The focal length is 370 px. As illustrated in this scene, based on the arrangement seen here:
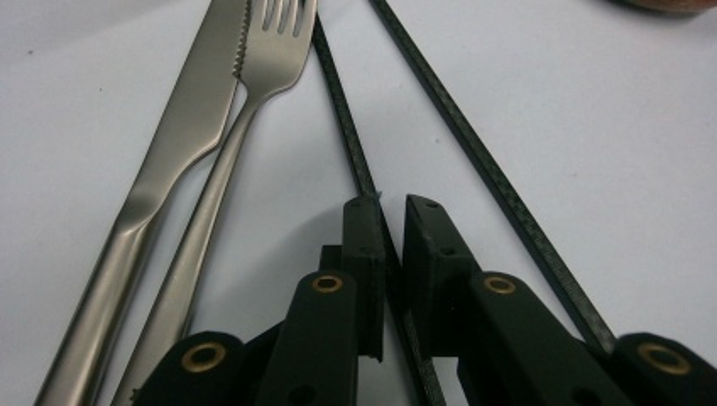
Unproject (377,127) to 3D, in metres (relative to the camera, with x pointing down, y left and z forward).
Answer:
(-0.027, -0.007, 0.133)

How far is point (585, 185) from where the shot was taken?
0.424ft

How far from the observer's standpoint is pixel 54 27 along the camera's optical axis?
0.463 feet

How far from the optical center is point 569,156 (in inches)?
5.23

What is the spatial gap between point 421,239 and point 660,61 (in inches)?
5.73

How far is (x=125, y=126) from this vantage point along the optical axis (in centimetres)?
12.9

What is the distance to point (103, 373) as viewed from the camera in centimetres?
10.1

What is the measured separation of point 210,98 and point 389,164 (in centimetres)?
6.6

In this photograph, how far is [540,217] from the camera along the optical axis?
124mm

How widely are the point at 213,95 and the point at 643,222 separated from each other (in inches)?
6.10

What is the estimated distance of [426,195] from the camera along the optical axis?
0.412ft

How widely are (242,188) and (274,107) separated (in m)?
0.03

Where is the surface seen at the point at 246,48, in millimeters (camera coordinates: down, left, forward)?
(-59, 42, 138)

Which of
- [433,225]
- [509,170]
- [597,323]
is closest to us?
[433,225]

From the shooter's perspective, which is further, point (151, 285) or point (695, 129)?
point (695, 129)

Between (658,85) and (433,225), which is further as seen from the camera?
(658,85)

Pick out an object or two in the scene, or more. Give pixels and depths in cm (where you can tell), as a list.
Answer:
- knife [159, 170]: 11.8 cm
- spoon [668, 5]

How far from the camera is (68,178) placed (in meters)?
0.12
